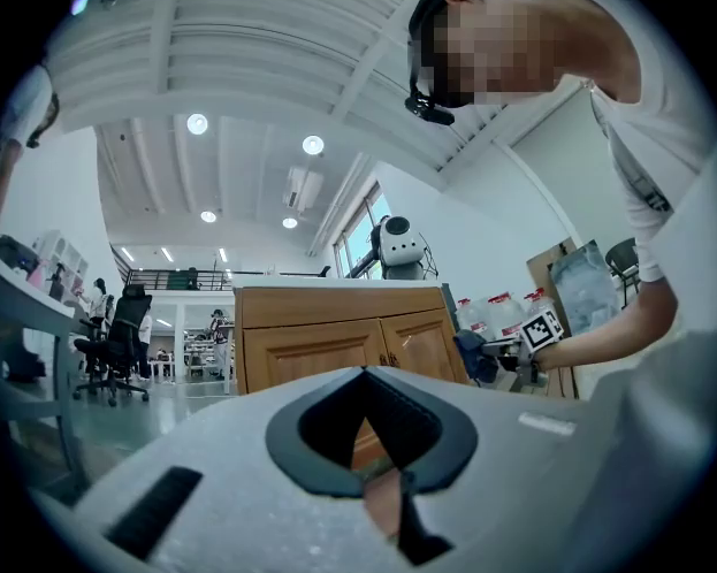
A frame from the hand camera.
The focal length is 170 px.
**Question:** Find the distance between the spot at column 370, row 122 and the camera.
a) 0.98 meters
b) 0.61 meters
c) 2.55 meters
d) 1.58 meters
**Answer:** d

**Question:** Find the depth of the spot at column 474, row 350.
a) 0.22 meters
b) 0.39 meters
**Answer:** b

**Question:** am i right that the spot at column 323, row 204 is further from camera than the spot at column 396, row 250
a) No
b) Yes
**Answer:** b

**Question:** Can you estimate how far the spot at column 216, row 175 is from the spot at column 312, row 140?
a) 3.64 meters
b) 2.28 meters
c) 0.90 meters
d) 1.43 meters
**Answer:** a

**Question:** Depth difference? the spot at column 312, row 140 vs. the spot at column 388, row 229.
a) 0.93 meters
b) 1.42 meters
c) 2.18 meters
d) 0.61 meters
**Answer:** c

